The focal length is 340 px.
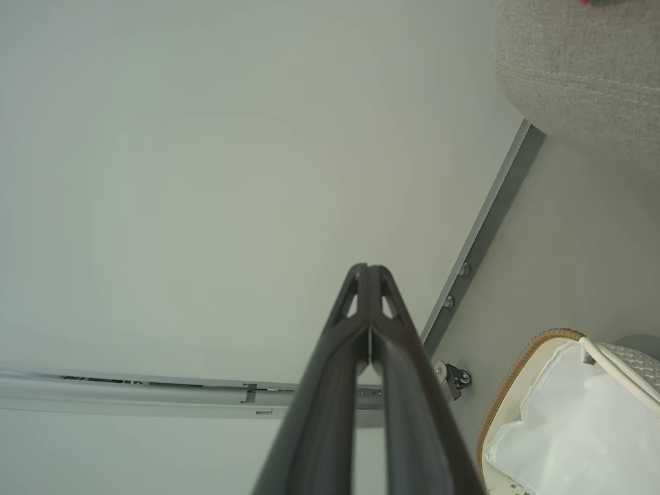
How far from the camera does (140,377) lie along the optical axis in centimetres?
84.8

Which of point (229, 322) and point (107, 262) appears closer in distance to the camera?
point (107, 262)

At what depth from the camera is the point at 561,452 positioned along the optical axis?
43.4cm

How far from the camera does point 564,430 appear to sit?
43.2 centimetres

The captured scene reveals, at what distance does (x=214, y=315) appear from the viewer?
0.770 m

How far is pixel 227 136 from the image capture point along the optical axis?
0.583 meters

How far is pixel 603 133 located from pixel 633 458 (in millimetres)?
382

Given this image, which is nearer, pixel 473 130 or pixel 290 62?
pixel 290 62

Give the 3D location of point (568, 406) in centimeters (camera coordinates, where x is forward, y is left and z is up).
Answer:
(42.7, -32.6, -21.8)

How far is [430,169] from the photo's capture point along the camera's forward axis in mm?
636

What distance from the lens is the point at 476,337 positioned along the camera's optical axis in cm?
75.3

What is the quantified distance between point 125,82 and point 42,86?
0.401ft

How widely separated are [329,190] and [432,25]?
0.323 m

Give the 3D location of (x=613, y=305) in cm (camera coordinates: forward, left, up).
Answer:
(45.2, -41.4, -8.5)

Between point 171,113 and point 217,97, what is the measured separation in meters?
0.079

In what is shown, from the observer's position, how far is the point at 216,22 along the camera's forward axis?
50.1cm

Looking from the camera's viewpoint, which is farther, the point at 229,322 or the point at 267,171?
the point at 229,322
